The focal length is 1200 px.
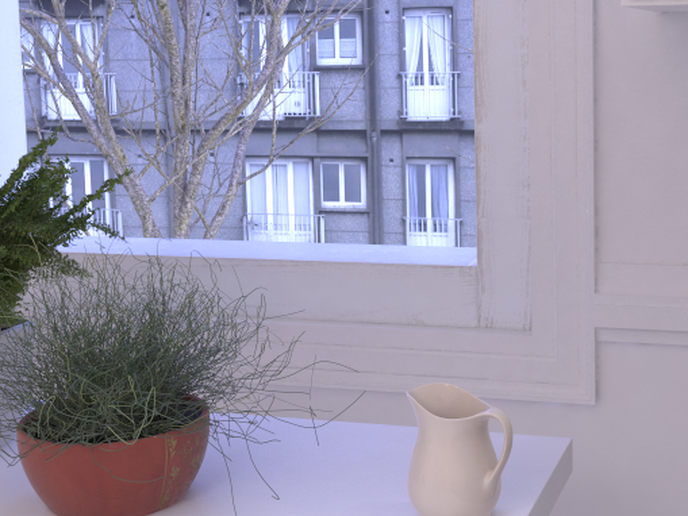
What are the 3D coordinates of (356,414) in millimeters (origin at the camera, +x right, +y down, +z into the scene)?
(24, 277, 2168)

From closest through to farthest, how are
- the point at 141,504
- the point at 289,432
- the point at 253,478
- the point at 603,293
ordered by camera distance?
the point at 141,504
the point at 253,478
the point at 289,432
the point at 603,293

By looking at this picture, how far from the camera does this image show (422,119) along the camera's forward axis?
5513 mm

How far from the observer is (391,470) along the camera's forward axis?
5.40 feet

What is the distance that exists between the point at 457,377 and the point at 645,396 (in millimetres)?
323

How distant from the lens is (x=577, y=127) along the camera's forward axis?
75.6 inches

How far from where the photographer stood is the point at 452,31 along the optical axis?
5.38m

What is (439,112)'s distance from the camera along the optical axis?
548 centimetres

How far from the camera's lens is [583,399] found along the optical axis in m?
1.99

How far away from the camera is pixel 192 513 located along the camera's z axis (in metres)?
1.53

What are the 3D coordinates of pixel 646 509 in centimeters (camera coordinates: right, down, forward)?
(51, 42, 200)

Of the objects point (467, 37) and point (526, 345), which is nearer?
point (526, 345)

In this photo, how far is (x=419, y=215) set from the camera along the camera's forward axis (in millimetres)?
5598

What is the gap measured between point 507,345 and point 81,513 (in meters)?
0.81

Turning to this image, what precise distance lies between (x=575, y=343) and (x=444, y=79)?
3582 mm

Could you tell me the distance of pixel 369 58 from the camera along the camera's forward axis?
18.2 ft

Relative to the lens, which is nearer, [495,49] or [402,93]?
[495,49]

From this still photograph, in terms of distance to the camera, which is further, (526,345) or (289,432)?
(526,345)

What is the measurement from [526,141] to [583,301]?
0.29m

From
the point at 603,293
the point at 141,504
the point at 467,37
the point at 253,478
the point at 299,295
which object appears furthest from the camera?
the point at 467,37

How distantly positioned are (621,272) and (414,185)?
12.0 feet

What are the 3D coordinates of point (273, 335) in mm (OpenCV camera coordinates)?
(-124, 139, 2199)

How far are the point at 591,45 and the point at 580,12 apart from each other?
2.2 inches
